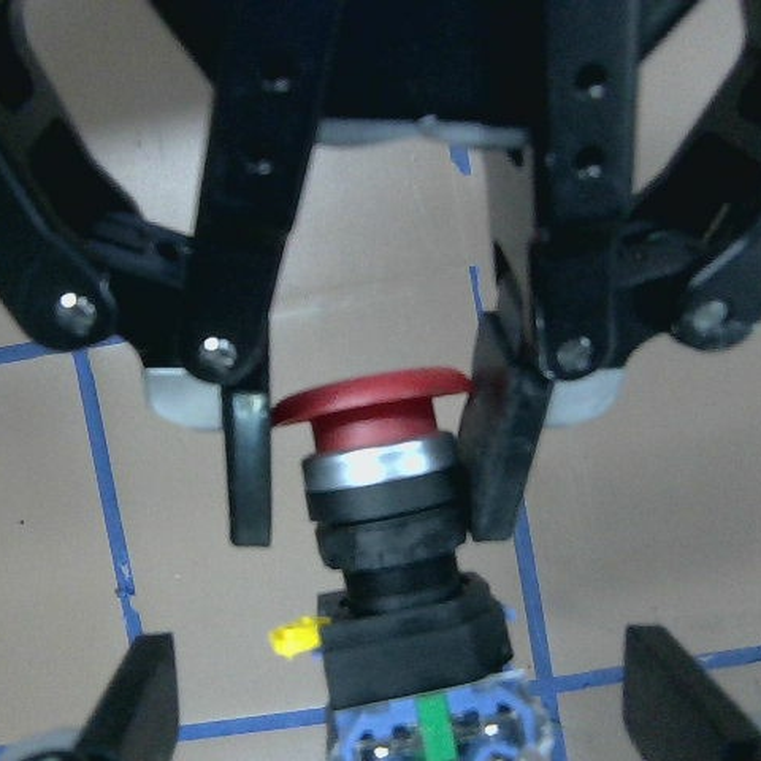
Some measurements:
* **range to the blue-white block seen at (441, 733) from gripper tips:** 1.4in
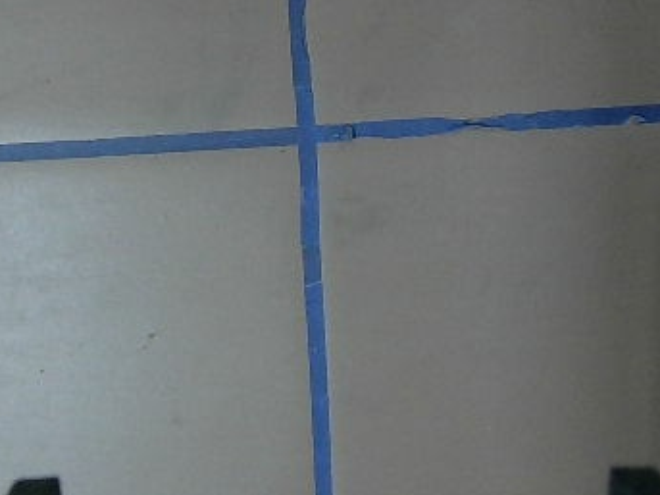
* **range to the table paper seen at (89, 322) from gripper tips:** 14.5in
